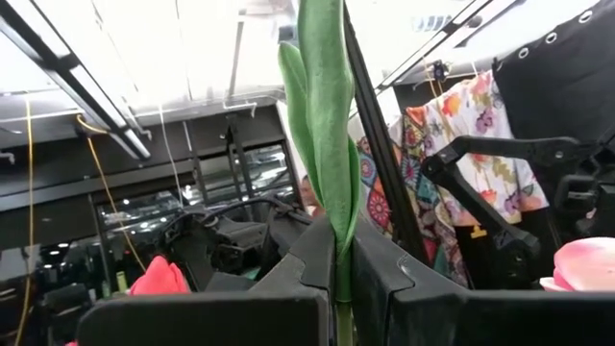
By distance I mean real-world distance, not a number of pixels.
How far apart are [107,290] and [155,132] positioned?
7.051ft

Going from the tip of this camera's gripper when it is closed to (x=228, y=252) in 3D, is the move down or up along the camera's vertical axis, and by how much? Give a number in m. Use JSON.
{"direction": "down", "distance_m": 0.075}

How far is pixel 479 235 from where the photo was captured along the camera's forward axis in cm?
224.8

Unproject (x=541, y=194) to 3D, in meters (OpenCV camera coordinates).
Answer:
(1.427, 0.115, 1.905)

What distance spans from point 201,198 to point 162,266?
14.835 ft

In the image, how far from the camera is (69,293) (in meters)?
3.413

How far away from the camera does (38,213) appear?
3.736 metres

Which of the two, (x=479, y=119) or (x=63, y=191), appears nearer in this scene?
(x=479, y=119)

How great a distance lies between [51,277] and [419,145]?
14.062 feet

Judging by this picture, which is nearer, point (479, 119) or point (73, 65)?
point (73, 65)

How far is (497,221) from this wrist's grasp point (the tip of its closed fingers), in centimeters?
70.1

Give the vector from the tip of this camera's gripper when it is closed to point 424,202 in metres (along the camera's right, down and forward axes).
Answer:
(0.994, 0.213, 2.641)

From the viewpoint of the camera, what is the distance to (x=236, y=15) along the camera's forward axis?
10.000 ft

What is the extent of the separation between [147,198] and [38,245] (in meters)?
1.256

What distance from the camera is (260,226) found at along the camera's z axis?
0.425 m

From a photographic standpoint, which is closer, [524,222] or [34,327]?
[524,222]

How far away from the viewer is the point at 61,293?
3.363m

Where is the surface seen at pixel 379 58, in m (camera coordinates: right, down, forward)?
(0.823, -1.422, 3.742)

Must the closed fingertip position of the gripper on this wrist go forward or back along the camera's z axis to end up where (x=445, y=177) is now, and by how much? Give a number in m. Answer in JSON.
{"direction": "forward", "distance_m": 0.637}

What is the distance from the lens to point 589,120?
5.298 feet

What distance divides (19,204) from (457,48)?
18.693 ft

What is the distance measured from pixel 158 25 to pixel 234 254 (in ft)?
10.484

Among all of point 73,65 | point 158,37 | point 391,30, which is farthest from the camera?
point 391,30

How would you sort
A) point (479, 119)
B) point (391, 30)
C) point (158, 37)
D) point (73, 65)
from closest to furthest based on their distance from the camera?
point (73, 65), point (479, 119), point (158, 37), point (391, 30)

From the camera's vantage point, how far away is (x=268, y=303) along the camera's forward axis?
3.5 centimetres

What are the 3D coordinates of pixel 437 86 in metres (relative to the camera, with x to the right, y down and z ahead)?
(1.918, -1.346, 4.682)

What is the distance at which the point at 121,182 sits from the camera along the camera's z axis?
4127 millimetres
